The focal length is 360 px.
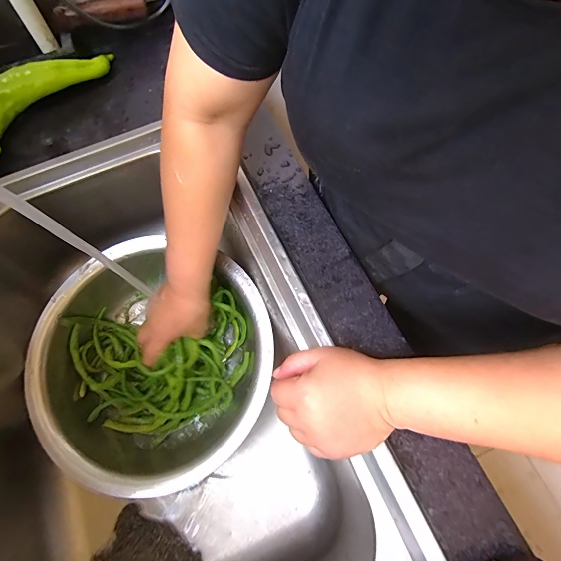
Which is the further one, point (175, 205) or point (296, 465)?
point (296, 465)

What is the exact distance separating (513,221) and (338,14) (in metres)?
0.137

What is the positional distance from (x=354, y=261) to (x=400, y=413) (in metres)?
0.160

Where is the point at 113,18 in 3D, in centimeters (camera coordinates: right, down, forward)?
(-23.5, -37.0, 45.9)

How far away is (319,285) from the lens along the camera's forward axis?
1.283 ft

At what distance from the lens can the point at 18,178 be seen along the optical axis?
1.384ft

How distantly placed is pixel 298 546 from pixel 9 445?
0.364 meters

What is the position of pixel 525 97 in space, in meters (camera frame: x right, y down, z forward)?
(0.103, -0.078, 0.155)

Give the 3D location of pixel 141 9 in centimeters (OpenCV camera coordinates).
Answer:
(-19.8, -38.7, 46.5)

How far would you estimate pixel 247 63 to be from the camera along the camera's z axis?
0.859 ft

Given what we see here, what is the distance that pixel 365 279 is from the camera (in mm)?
393

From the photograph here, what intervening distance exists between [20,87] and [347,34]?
0.467m

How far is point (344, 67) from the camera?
190mm

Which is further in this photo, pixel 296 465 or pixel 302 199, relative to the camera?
pixel 296 465

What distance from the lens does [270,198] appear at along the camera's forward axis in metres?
0.425

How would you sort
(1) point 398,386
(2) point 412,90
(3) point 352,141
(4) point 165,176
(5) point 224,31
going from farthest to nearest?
(4) point 165,176
(1) point 398,386
(5) point 224,31
(3) point 352,141
(2) point 412,90

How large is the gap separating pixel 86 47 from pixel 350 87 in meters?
0.551

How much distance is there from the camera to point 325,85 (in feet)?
0.673

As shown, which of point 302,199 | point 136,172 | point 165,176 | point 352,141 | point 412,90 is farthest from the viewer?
point 136,172

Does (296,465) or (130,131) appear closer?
(130,131)

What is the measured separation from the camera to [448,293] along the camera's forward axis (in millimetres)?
349

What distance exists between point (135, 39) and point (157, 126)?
0.175 meters

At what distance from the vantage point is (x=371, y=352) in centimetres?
37.0
